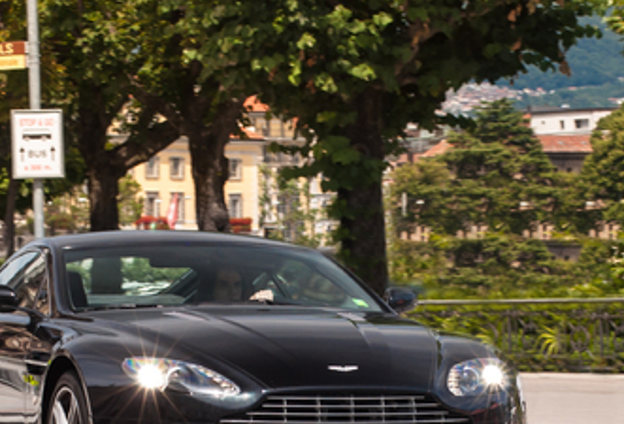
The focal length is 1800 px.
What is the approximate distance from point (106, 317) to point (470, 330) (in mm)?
19658

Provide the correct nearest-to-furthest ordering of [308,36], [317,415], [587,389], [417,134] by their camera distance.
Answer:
[317,415] → [587,389] → [308,36] → [417,134]

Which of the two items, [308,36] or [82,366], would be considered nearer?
[82,366]

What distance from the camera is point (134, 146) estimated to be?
129 ft

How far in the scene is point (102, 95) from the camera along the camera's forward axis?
37.3m

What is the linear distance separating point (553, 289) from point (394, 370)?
2172 centimetres

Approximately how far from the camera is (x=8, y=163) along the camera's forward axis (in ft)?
145

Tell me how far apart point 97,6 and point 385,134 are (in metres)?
8.92

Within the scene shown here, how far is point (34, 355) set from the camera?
28.2 feet

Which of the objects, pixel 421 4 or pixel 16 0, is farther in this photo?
pixel 16 0

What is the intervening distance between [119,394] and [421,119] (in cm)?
2234

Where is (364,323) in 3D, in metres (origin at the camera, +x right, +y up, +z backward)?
(0.25, -0.52, -8.42)

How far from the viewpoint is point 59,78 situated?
34.9 metres

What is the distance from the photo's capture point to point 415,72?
28.7 meters

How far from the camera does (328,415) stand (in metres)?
7.69

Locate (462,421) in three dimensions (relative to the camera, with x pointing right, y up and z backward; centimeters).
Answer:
(67, -92, -795)

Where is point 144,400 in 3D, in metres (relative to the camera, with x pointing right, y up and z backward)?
(-0.72, -0.80, -7.67)

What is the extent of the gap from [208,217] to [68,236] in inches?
981

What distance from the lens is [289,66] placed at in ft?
88.9

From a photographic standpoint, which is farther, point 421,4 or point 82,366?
point 421,4

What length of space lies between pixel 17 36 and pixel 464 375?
27266mm

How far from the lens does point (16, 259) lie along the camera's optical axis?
10066mm

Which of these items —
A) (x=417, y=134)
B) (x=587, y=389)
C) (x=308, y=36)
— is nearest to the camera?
(x=587, y=389)
